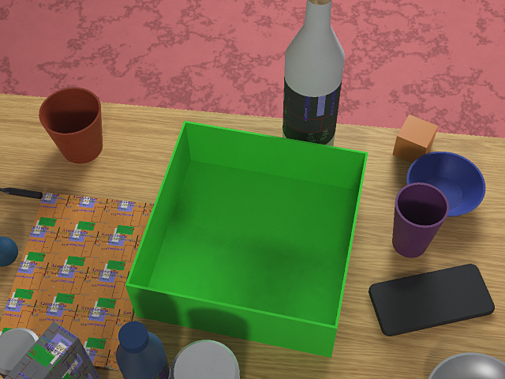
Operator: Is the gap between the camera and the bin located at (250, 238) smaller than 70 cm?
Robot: no
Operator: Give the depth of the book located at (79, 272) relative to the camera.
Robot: I'd say 96.9 cm.
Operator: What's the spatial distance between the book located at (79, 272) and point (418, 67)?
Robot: Just about 166.5 cm.
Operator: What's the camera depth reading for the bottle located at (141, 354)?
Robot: 76.2 cm from the camera.
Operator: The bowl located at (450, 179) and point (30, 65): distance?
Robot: I'd say 172.2 cm.
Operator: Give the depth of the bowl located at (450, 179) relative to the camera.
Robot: I'd estimate 104.9 cm.
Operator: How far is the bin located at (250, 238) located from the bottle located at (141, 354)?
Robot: About 28.4 cm apart.
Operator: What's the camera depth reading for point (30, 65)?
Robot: 239.3 cm from the camera.
